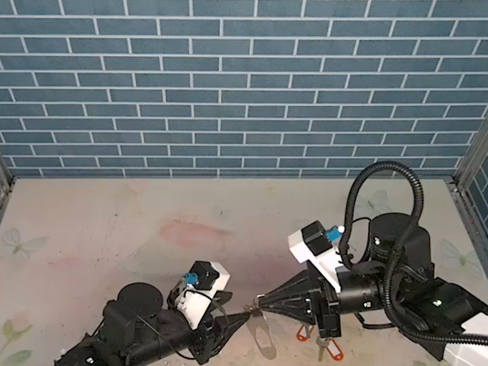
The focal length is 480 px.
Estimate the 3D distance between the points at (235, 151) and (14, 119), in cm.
53.2
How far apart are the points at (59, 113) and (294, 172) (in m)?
0.60
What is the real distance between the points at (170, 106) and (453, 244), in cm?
72.5
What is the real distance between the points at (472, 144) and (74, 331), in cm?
103.2
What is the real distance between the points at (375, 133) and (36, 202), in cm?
84.8
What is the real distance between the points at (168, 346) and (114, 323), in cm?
10.8
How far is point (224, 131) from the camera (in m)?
1.16
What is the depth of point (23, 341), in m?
0.96
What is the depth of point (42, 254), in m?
1.09
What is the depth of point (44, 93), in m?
1.07
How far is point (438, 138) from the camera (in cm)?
118.4
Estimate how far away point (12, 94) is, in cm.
107.7
